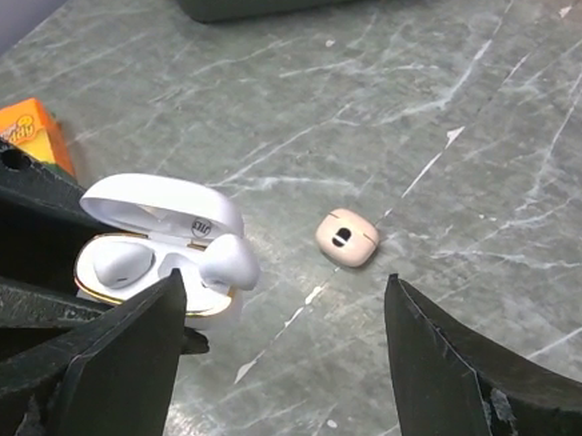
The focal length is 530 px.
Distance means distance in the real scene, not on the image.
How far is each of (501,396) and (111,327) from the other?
2.86 inches

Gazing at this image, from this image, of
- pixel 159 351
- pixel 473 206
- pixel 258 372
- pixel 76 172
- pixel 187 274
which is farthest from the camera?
pixel 76 172

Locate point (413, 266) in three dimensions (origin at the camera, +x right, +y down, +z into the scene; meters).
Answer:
(0.110, 0.043, 0.470)

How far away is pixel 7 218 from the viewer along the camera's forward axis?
191 millimetres

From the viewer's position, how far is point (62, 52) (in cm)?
64.8

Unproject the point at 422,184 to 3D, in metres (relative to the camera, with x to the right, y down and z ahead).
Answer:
(0.126, -0.032, 0.501)

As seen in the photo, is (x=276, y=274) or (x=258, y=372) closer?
(x=258, y=372)

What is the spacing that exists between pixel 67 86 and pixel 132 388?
599 millimetres

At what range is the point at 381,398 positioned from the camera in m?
0.430

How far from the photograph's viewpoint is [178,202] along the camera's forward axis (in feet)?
0.519

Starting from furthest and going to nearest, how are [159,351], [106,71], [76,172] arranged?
[106,71]
[76,172]
[159,351]

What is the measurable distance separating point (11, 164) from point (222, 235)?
79mm

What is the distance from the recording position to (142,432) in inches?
4.41

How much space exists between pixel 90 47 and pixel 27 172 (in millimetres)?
528

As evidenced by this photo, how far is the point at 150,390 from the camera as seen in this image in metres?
0.117

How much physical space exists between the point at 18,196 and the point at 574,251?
44.0 centimetres

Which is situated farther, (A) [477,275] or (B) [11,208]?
(A) [477,275]

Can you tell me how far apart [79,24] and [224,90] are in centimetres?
23.1

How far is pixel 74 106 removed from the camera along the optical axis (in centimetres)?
61.0

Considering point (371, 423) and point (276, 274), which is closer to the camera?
point (371, 423)

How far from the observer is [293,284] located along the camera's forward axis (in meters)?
0.481

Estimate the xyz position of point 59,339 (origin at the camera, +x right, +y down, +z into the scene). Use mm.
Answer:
(-43, 23, 98)

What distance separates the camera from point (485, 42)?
55.6 centimetres
